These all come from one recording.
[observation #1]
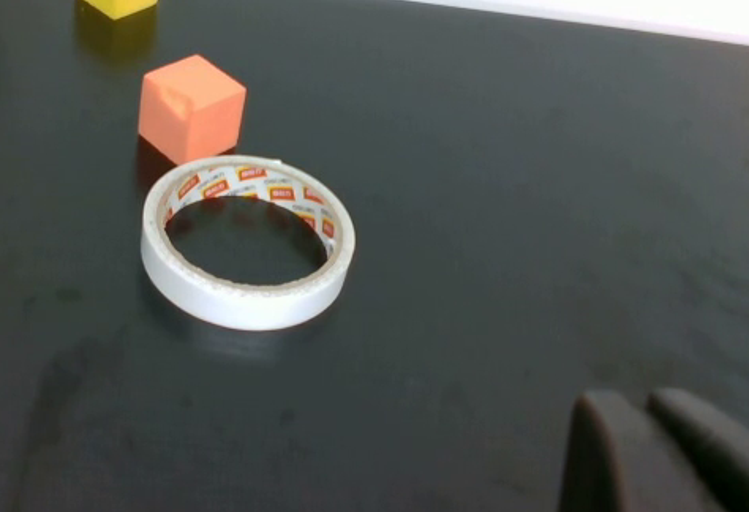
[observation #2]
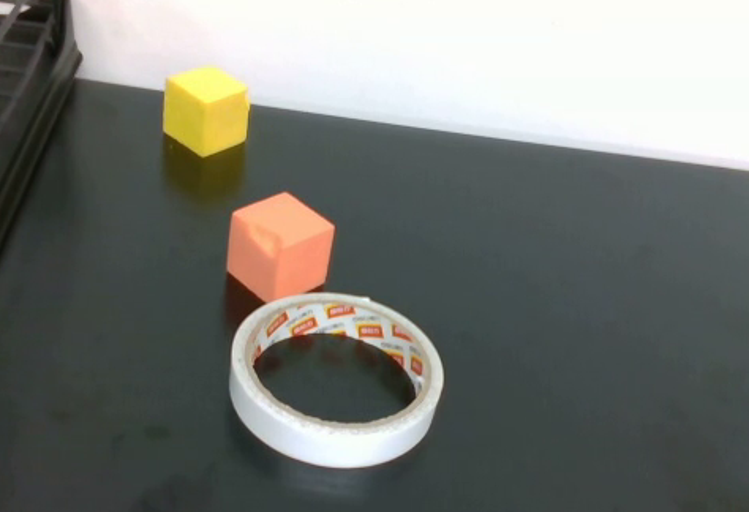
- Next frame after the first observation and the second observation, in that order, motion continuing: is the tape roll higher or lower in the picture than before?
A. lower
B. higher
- A.
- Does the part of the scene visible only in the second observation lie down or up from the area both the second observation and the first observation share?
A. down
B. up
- B.
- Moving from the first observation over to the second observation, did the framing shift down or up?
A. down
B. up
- B.
